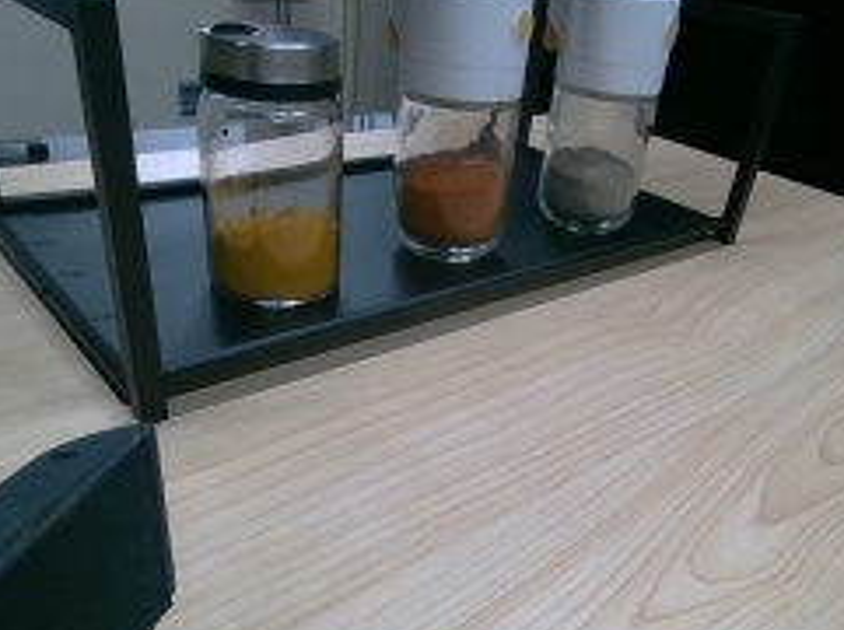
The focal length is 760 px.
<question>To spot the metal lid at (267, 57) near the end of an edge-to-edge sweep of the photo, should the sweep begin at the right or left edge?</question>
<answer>right</answer>
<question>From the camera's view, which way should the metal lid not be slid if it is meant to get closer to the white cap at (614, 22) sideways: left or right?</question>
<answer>left</answer>
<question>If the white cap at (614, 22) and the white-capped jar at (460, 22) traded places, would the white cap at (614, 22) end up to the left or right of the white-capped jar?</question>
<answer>left</answer>
